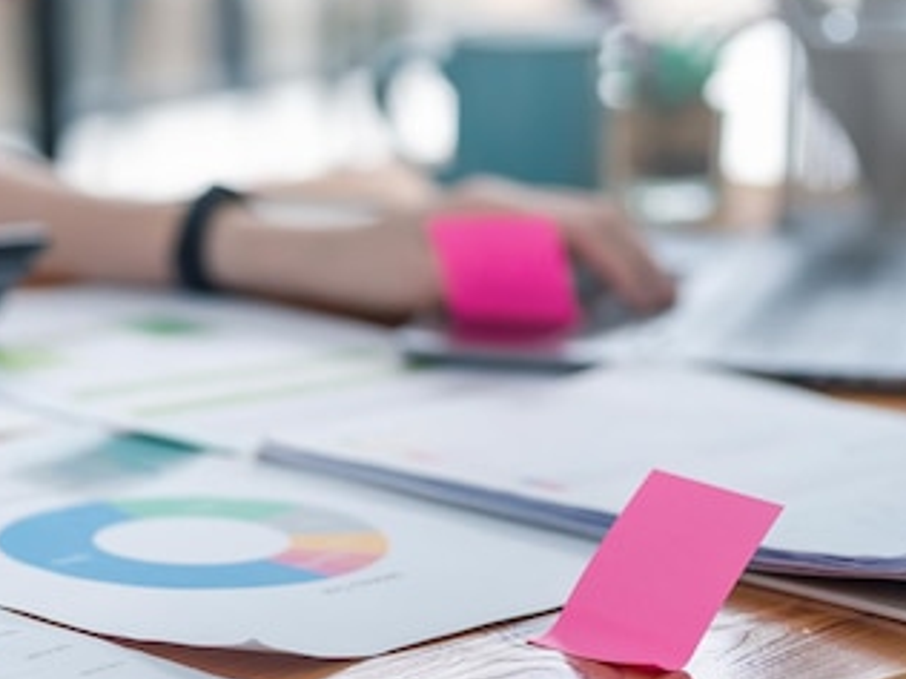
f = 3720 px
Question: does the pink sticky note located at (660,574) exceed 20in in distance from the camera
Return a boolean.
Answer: true

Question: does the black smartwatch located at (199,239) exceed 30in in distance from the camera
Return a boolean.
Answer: true

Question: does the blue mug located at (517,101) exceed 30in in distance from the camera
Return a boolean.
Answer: true

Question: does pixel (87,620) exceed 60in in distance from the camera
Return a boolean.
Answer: false

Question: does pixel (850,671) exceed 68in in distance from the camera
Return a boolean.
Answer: false

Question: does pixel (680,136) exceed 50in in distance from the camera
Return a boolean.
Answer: true

